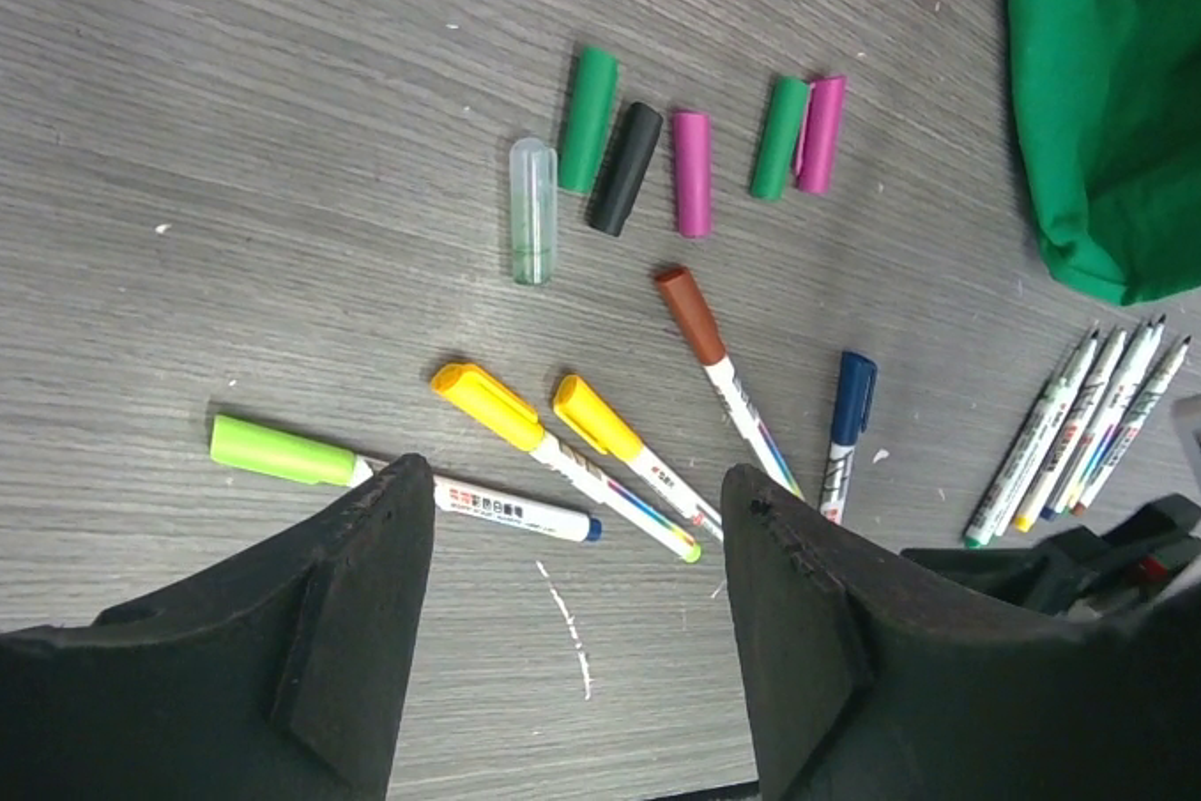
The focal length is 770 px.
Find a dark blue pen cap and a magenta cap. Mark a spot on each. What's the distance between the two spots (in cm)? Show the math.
Dark blue pen cap: pixel (860, 372), depth ~ 32.8 cm
Magenta cap: pixel (688, 121), depth ~ 24.7 cm
Gap across the image ~ 11.7 cm
Depth gap = 32.8 - 24.7 = 8.1 cm
Straight-line distance = sqrt(gap across the image**2 + depth gap**2) = sqrt(11.7**2 + 8.1**2) = 14.2 cm
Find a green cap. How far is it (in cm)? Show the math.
Position in the image: (257, 448)
Opposite edges: (213, 436), (353, 475)
Size in the image = sqrt((353 - 213)**2 + (475 - 436)**2) = 145 px
Actual size ~ 4.0 cm
Distance = focal length * actual size / size in the image = 770 * 4.0 / 145 = 21.2 cm
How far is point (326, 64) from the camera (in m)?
0.200
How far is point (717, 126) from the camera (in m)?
0.264
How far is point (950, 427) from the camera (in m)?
0.390
